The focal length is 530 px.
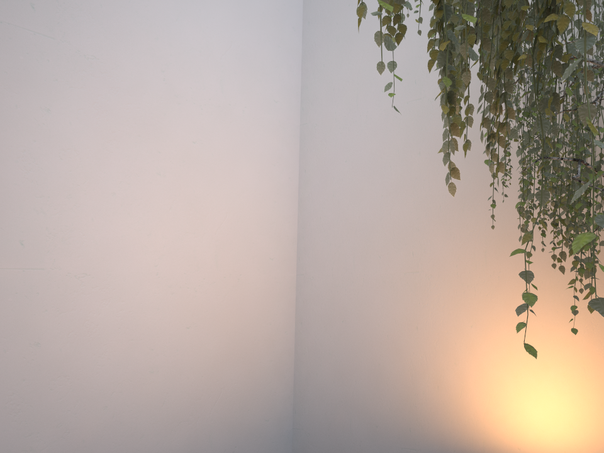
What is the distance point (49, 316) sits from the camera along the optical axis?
2311 millimetres

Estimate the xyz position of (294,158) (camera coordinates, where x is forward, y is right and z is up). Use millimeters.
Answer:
(3230, -43, 388)

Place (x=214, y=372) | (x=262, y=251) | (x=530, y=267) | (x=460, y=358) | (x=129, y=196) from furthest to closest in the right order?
(x=262, y=251) > (x=214, y=372) > (x=129, y=196) > (x=460, y=358) > (x=530, y=267)

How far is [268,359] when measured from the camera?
3.00 metres

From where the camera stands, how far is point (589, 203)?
1.66 metres

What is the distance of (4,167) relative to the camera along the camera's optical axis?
2.26 meters

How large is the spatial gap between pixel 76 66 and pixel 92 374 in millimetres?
1219

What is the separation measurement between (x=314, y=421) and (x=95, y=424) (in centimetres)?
108

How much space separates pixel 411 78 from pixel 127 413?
6.58 feet

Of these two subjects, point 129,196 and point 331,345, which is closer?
point 129,196

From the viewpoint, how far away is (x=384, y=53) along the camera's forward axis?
2876mm

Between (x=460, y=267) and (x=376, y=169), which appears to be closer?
(x=460, y=267)

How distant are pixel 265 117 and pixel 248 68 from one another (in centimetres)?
26

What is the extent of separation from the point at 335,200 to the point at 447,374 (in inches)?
45.6

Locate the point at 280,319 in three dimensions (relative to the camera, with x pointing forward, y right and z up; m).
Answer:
(3.08, -0.11, -0.52)

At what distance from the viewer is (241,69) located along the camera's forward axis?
3.02 m

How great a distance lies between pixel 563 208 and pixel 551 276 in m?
0.46

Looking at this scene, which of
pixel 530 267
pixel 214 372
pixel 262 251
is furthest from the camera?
pixel 262 251

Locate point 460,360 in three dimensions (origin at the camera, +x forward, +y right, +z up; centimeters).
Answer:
(236, 73, -62)

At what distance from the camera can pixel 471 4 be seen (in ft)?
2.59

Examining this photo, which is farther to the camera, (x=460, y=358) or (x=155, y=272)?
(x=155, y=272)

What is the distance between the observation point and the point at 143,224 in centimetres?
259

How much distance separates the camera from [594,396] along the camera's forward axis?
1.89 m
